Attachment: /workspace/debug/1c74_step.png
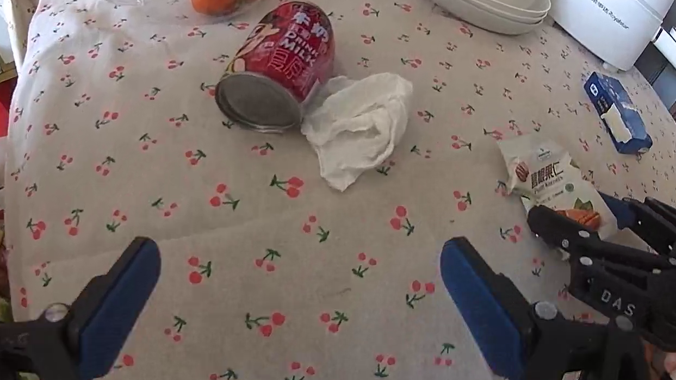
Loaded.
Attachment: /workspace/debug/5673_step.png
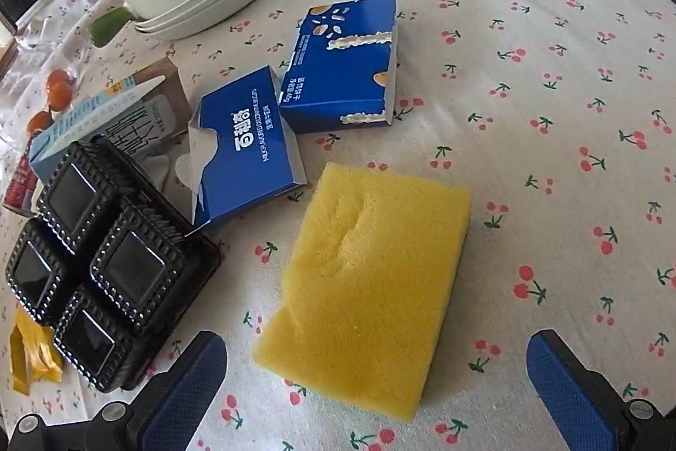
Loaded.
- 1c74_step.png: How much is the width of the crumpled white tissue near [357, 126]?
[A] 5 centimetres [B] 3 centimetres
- A
